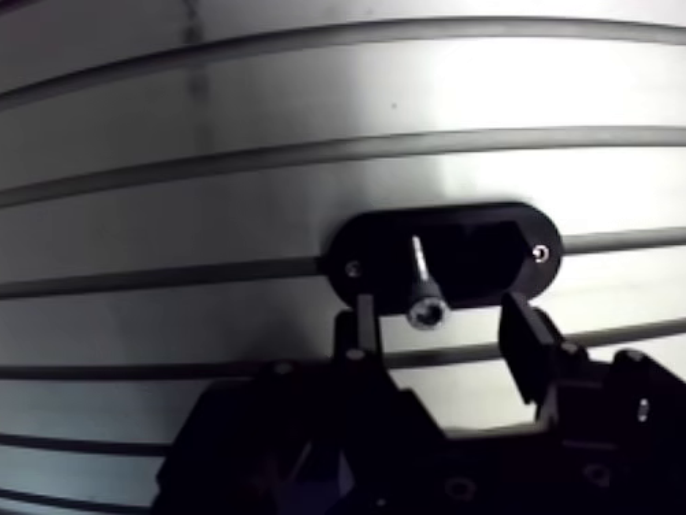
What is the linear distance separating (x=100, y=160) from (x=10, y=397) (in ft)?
0.53

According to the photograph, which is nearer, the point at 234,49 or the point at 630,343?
the point at 234,49

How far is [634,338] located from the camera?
9.56 inches

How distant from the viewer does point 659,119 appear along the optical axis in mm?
209

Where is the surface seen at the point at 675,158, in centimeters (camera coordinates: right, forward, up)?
(16.0, 21.3, 4.8)

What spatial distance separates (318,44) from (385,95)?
1.45 inches

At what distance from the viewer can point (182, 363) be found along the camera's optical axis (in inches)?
10.11

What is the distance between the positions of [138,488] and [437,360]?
0.19 m

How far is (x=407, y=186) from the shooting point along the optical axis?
0.733 ft

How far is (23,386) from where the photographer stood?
0.26 meters

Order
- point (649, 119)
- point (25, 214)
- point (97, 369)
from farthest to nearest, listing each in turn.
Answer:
point (97, 369) → point (25, 214) → point (649, 119)

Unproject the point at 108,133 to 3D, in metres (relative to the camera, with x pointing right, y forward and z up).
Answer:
(-0.108, 0.221, 0.057)

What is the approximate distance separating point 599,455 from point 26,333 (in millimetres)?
278

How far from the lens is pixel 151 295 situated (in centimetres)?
24.2

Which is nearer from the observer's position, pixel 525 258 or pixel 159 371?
pixel 525 258

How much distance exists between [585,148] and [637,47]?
0.06 metres

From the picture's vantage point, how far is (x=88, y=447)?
0.28 metres

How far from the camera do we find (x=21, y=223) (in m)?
0.23

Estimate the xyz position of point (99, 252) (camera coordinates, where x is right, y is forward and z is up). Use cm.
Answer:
(-11.8, 23.6, 0.3)

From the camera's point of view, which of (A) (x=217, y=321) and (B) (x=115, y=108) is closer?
(B) (x=115, y=108)

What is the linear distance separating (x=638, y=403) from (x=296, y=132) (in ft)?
0.55

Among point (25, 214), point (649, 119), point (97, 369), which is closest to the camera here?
point (649, 119)

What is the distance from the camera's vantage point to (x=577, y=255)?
22.9 cm
